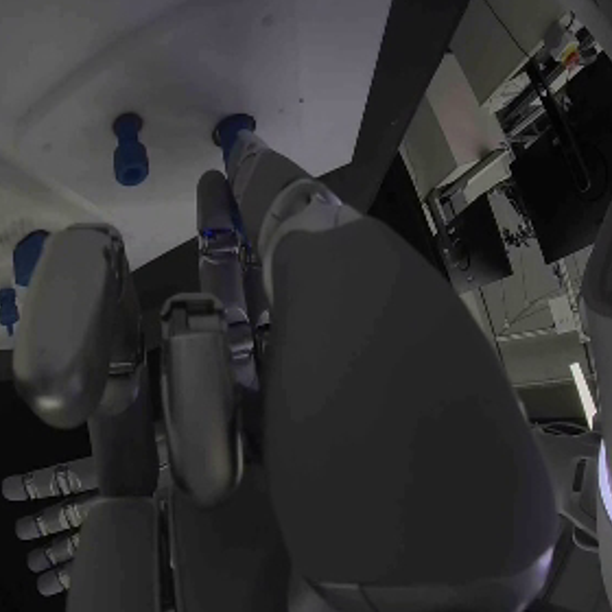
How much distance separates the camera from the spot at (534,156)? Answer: 30.9 inches
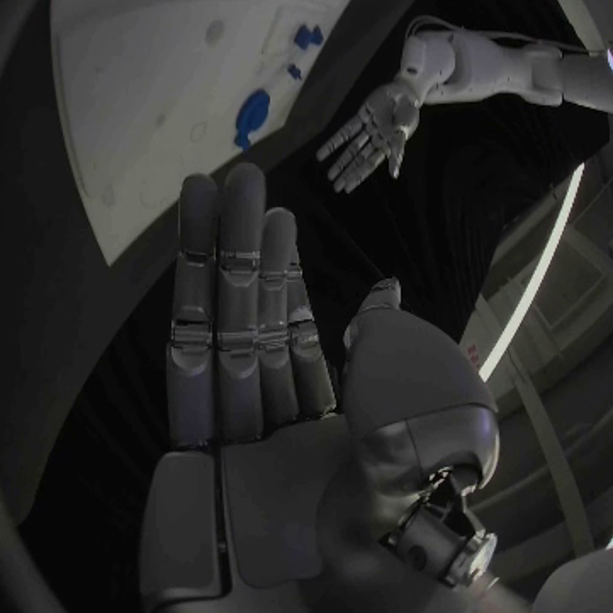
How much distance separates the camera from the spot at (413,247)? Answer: 40.0 inches
